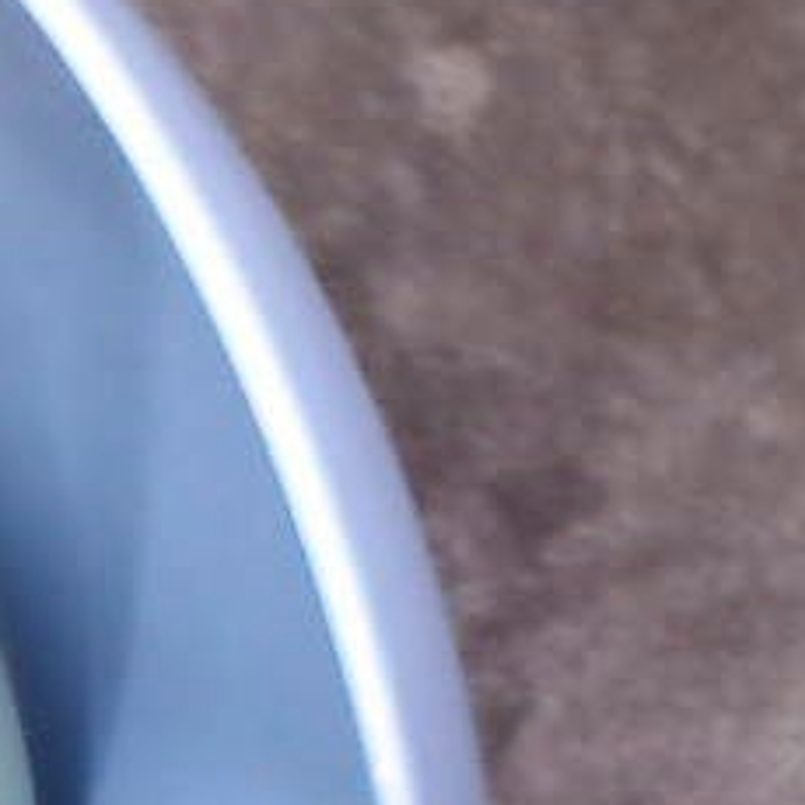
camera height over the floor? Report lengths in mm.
127
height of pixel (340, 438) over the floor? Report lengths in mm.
47
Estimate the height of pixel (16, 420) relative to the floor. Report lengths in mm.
21
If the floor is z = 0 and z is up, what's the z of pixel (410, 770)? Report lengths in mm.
50
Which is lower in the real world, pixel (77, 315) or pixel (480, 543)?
pixel (480, 543)
